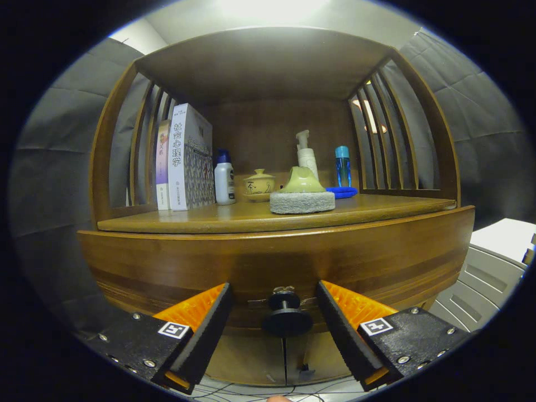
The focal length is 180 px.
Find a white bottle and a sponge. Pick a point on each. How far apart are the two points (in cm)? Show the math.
White bottle: at (223, 171), depth ≈ 36.9 cm
Sponge: at (290, 202), depth ≈ 18.3 cm
Difference in the image plane ≈ 14.6 cm
Depth difference = 36.9 − 18.3 = 18.6 cm
Straight-line distance = √(difference in the image plane² + depth difference²) = √(14.6² + 18.6²) = 23.6 cm
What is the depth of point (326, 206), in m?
0.185
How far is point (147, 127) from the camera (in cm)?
29.0
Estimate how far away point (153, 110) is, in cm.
29.3
